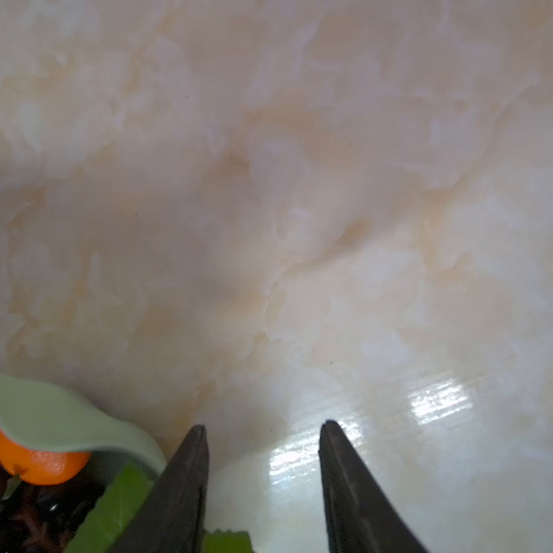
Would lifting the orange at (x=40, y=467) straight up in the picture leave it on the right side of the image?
no

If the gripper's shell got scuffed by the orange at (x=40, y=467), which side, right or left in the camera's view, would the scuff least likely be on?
right

